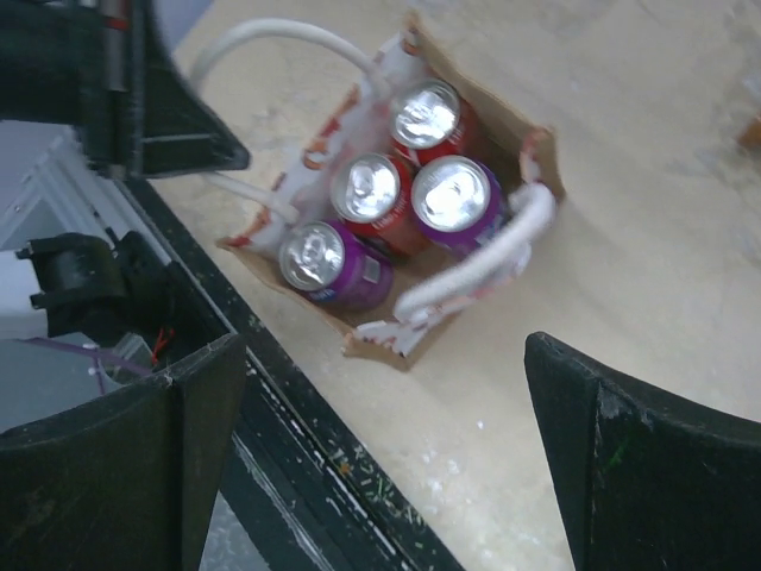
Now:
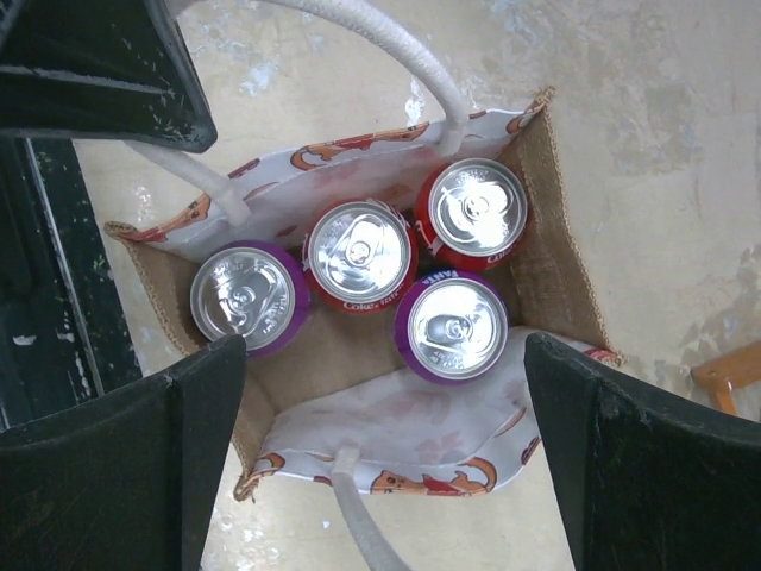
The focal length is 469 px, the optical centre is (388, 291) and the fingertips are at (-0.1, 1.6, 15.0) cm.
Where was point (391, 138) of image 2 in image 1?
[346, 110]
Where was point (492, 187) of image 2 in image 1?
[424, 95]
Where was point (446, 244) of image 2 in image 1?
[418, 149]
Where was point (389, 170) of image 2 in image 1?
[372, 136]
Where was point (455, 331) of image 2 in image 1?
[450, 197]
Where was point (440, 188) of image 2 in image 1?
[397, 119]
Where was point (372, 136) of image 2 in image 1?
[332, 115]
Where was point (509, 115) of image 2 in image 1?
[397, 43]
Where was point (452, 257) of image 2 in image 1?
[426, 154]
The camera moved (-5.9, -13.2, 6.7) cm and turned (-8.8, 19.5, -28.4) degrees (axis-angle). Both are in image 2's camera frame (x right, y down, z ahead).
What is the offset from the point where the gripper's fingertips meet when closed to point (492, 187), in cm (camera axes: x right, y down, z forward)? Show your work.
In image 1: (424, 95)
Lens distortion: small
With the camera's turn undone = (424, 95) rotated by (8.8, -19.5, 28.4) degrees = (381, 12)
Parallax in y = 12 − 187 = -175 px
Pixels from centre = 12 − 291 = -279 px
Depth = (focal length × move down − pixels from centre × move ahead) ÷ parallax = (469 × (-13.2) − (-279) × 6.7) ÷ (-175) = (-6190.8 − (-1869.3)) ÷ (-175) = -4321.5 ÷ (-175) = 24.7 cm
Right of the camera = (x − centre x) × depth ÷ focal length = (492 − 388) × 24.7 ÷ 469 = 5.5 cm
Down from the camera = (y − centre y) × depth ÷ focal length = (187 − 291) × 24.7 ÷ 469 = -5.5 cm
Offset = (right, down, depth) − fingertips = (5.5, -5.5, 24.7) − (-0.1, 1.6, 15.0) = (5.6, -7.1, 9.7) cm
Would closing now pinch that exact spot? no
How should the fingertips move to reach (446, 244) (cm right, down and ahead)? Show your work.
In image 1: (418, 149)
Lens distortion: small
With the camera's turn undone = (418, 149) rotated by (8.8, -19.5, 28.4) degrees = (347, 60)
Parallax in y = 60 − 244 = -184 px
Pixels from centre = 60 − 291 = -231 px
Depth = (focal length × move down − pixels from centre × move ahead) ÷ parallax = (469 × (-13.2) − (-231) × 6.7) ÷ (-184) = (-6190.8 − (-1547.7)) ÷ (-184) = -4643.1 ÷ (-184) = 25.2 cm
Right of the camera = (x − centre x) × depth ÷ focal length = (446 − 388) × 25.2 ÷ 469 = 3.1 cm
Down from the camera = (y − centre y) × depth ÷ focal length = (244 − 291) × 25.2 ÷ 469 = -2.5 cm
Offset = (right, down, depth) − fingertips = (3.1, -2.5, 25.2) − (-0.1, 1.6, 15.0) = (3.2, -4.1, 10.2) cm
Would closing now pinch that exact spot? no
